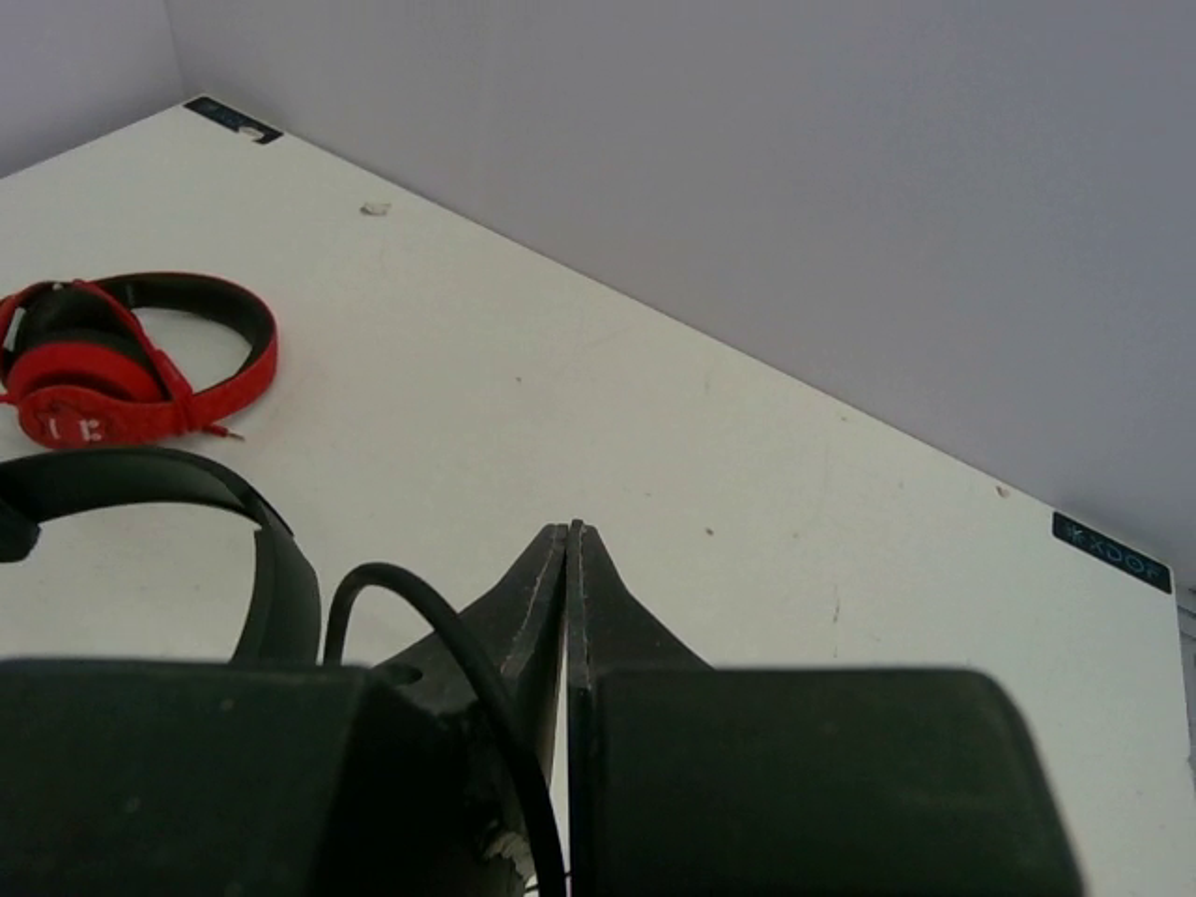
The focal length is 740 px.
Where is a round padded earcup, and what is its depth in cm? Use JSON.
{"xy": [105, 363], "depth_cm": 46.0}
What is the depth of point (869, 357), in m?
0.662
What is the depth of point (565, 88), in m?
0.624
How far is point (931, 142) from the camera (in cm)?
52.7
